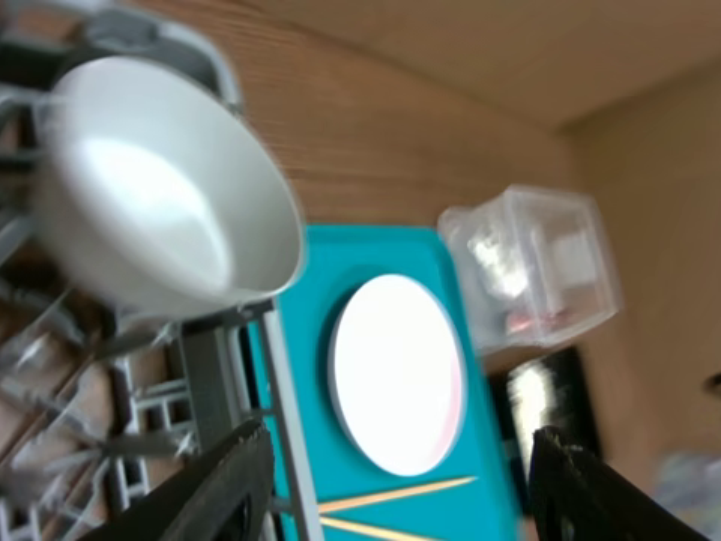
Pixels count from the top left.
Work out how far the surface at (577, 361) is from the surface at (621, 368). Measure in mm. They're about 321 mm apart.
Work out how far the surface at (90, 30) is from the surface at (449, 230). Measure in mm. They're about 441 mm apart.
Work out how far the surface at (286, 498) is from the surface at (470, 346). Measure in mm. They're about 350 mm apart.
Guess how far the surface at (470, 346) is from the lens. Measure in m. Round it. About 0.57 m.
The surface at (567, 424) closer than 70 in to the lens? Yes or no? yes
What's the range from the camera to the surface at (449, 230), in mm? The depth is 613 mm.
